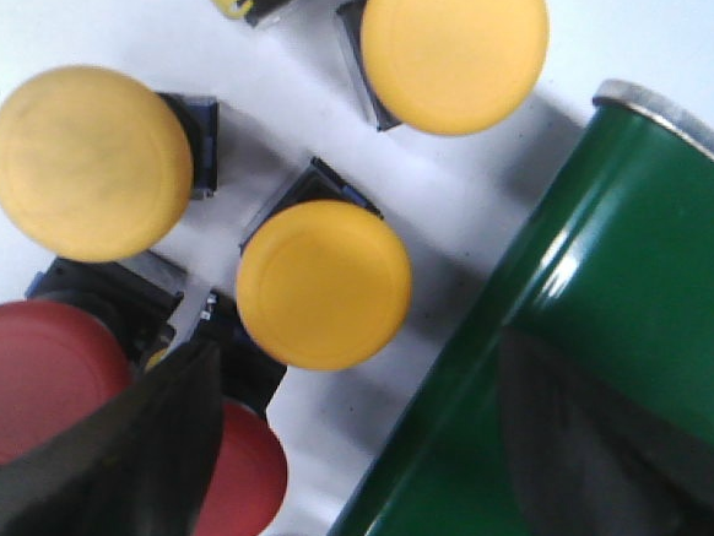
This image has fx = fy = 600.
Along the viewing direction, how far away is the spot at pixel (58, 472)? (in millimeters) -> 72 millimeters
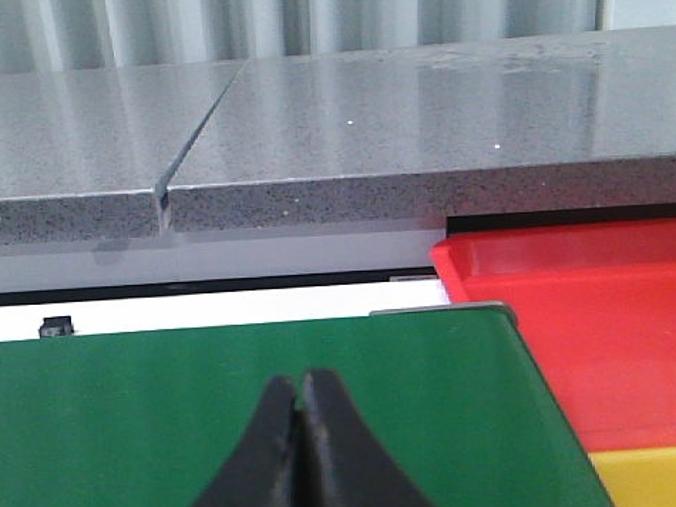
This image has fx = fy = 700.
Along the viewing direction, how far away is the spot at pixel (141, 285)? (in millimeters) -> 574 millimeters
